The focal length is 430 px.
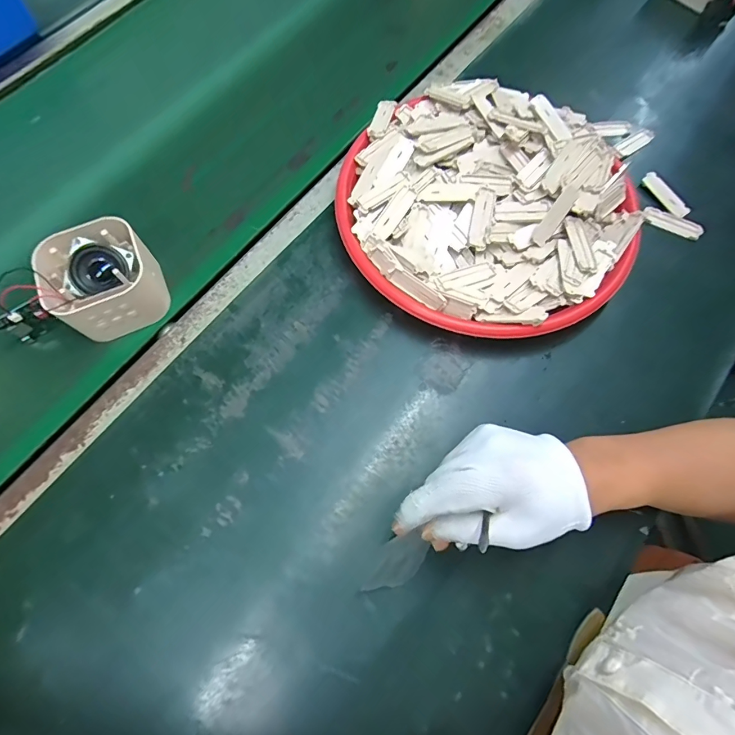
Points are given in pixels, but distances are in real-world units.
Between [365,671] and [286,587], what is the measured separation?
0.08 meters

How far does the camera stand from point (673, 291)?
0.42 metres

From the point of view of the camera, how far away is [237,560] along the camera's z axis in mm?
340

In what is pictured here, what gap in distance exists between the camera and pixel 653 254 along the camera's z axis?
432mm

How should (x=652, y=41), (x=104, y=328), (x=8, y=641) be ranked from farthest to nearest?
(x=652, y=41) → (x=104, y=328) → (x=8, y=641)

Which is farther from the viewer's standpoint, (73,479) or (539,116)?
(539,116)

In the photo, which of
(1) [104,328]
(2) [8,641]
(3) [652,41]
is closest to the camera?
(2) [8,641]

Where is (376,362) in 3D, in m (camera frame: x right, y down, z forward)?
(0.008, -0.005, 0.394)

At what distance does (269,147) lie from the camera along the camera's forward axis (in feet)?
1.64

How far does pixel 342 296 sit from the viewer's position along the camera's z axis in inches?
16.42

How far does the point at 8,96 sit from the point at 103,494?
19.78 inches

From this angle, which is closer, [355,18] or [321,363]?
[321,363]

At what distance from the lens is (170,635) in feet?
1.05

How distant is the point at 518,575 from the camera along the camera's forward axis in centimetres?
33.4

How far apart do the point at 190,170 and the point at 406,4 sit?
394 mm

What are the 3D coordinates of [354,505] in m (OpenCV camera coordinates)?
(-0.011, 0.115, 0.355)

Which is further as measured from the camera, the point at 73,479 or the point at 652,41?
the point at 652,41

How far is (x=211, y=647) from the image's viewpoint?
12.61 inches

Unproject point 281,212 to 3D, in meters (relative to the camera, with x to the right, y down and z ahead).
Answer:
(-0.094, -0.169, 0.462)

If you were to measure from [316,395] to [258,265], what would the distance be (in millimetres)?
152

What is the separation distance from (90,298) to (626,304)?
498mm

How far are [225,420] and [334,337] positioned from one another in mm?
124

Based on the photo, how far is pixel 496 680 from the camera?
31.0cm
